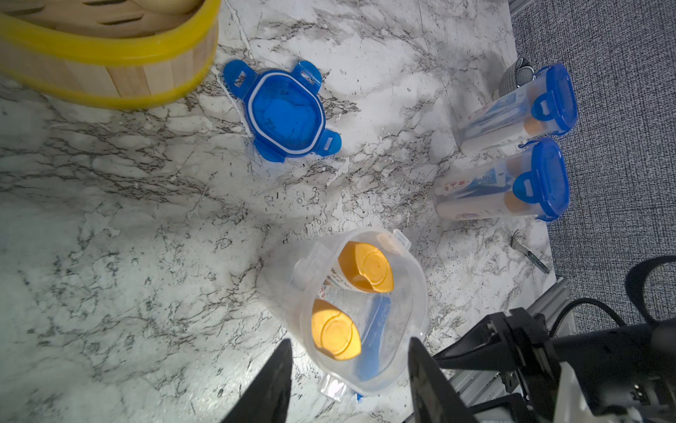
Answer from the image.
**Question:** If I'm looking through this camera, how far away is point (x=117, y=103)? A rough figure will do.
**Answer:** 7 inches.

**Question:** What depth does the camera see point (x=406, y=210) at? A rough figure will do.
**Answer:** 13 inches.

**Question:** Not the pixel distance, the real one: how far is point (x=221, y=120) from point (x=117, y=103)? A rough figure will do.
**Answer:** 3 inches.

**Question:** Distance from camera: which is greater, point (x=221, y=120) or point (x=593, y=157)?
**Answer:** Point (x=593, y=157).

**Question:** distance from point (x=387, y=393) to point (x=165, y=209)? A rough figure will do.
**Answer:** 12 inches.

